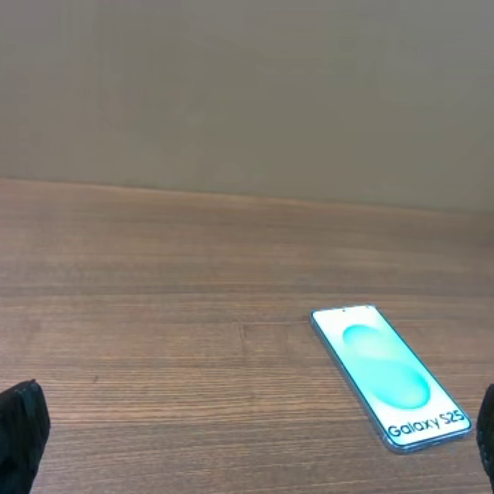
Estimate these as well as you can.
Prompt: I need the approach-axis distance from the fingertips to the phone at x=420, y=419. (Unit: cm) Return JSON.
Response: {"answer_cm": 16.0}

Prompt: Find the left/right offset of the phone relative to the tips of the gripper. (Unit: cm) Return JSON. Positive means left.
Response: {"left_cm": -10.8}

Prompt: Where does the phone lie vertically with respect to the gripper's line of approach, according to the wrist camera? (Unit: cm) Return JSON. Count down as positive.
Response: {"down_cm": 17.6}

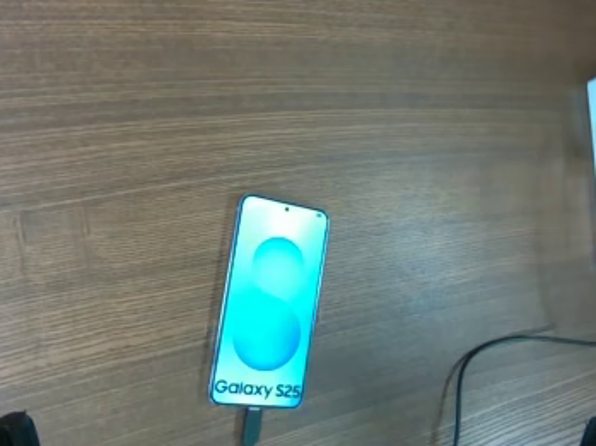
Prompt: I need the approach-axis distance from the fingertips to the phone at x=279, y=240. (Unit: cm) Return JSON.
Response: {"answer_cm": 28.4}

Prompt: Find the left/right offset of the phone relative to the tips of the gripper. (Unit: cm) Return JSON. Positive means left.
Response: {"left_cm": 2.7}

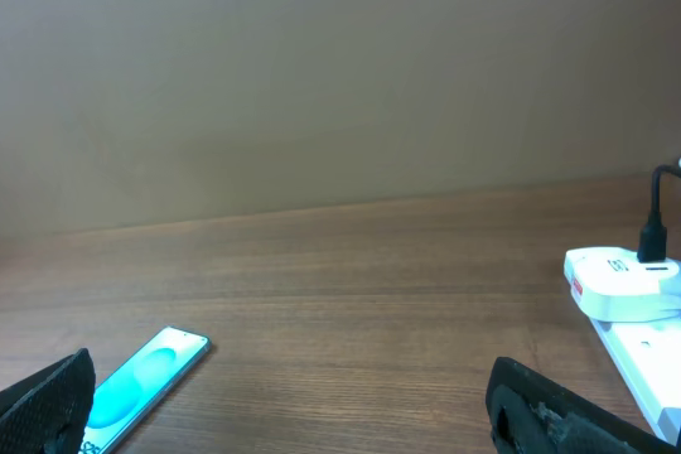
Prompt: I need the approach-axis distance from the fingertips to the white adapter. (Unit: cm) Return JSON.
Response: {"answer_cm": 16.2}

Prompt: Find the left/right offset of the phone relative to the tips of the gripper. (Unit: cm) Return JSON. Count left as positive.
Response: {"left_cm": 14.2}

